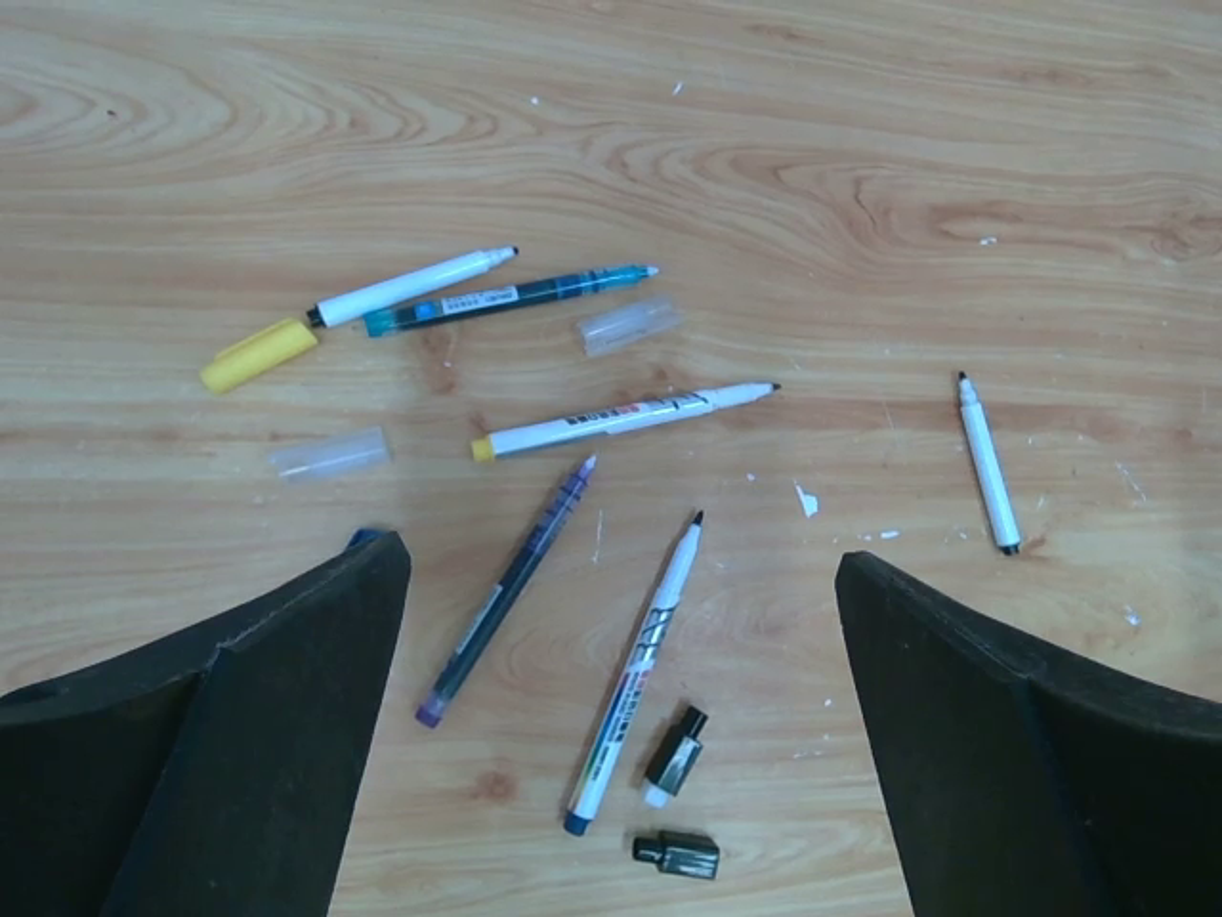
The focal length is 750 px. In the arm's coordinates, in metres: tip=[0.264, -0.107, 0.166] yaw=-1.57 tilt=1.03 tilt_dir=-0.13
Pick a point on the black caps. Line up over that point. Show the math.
Black caps: at (678, 751)
Going straight down, the gripper lands at: (540, 561)
Offset right in the picture ≈ 0.057 m
Offset up in the picture ≈ -0.073 m
Picture right, in the arm's axes = (cos(yaw), sin(yaw)) = (cos(-1.57), sin(-1.57)) = (0.001, -1.000)
Picture up, in the arm's axes = (-sin(yaw), cos(yaw)) = (1.000, 0.001)
Move = offset right × picture right + offset up × picture up = 0.057 × (0.001, -1.000) + (-0.073) × (1.000, 0.001) = (-0.073, -0.057) m
New position = tip + move = (0.264, -0.107) + (-0.073, -0.057) = (0.191, -0.164) m
Distance to move = √((-0.073)² + (-0.057)²) = 0.093 m
Lined up already (within 0.02 m)? 0.093 ≥ 0.02, so no
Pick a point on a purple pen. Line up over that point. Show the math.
Purple pen: at (506, 598)
Going straight down, the gripper lands at: (540, 561)
Offset right in the picture ≈ -0.013 m
Offset up in the picture ≈ -0.015 m
Picture right, in the arm's axes = (cos(yaw), sin(yaw)) = (cos(-1.57), sin(-1.57)) = (0.001, -1.000)
Picture up, in the arm's axes = (-sin(yaw), cos(yaw)) = (1.000, 0.001)
Move = offset right × picture right + offset up × picture up = -0.013 × (0.001, -1.000) + (-0.015) × (1.000, 0.001) = (-0.015, 0.013) m
New position = tip + move = (0.264, -0.107) + (-0.015, 0.013) = (0.249, -0.094) m
Distance to move = √((-0.015)² + 0.013²) = 0.01985 m
Lined up already (within 0.02 m)? 0.01985 < 0.02, so yes
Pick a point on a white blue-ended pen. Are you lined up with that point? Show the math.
White blue-ended pen: at (634, 673)
Going straight down, the gripper lands at: (540, 561)
Offset right in the picture ≈ 0.039 m
Offset up in the picture ≈ -0.043 m
Picture right, in the arm's axes = (cos(yaw), sin(yaw)) = (cos(-1.57), sin(-1.57)) = (0.001, -1.000)
Picture up, in the arm's axes = (-sin(yaw), cos(yaw)) = (1.000, 0.001)
Move = offset right × picture right + offset up × picture up = 0.039 × (0.001, -1.000) + (-0.043) × (1.000, 0.001) = (-0.043, -0.039) m
New position = tip + move = (0.264, -0.107) + (-0.043, -0.039) = (0.221, -0.146) m
Distance to move = √((-0.043)² + (-0.039)²) = 0.058 m
Lined up (within 0.02 m)? 0.058 ≥ 0.02, so no
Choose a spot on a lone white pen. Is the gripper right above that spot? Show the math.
Lone white pen: at (988, 465)
Going straight down, the gripper lands at: (540, 561)
Offset right in the picture ≈ 0.201 m
Offset up in the picture ≈ 0.049 m
Picture right, in the arm's axes = (cos(yaw), sin(yaw)) = (cos(-1.57), sin(-1.57)) = (0.001, -1.000)
Picture up, in the arm's axes = (-sin(yaw), cos(yaw)) = (1.000, 0.001)
Move = offset right × picture right + offset up × picture up = 0.201 × (0.001, -1.000) + 0.049 × (1.000, 0.001) = (0.049, -0.201) m
New position = tip + move = (0.264, -0.107) + (0.049, -0.201) = (0.313, -0.308) m
Distance to move = √(0.049² + (-0.201)²) = 0.207 m
Lined up (within 0.02 m)? 0.207 ≥ 0.02, so no
